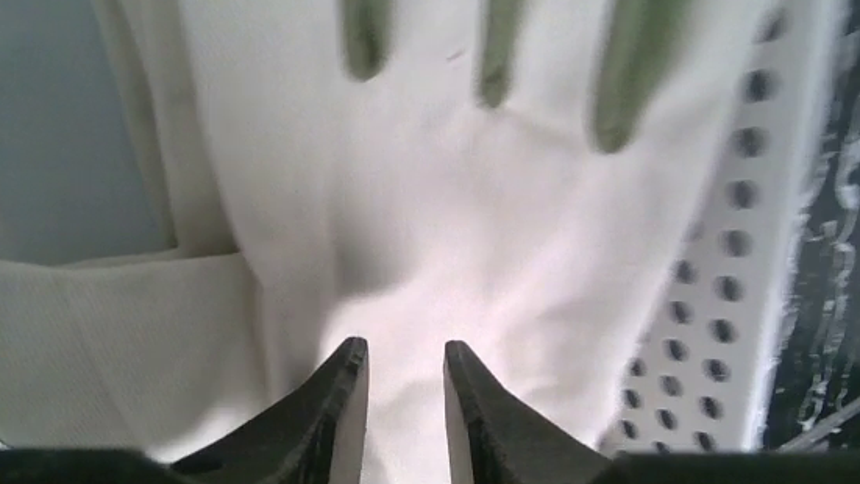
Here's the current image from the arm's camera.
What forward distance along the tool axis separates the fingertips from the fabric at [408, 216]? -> 2.6 centimetres.
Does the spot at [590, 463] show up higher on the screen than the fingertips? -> No.
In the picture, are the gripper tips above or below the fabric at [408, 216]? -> Below.
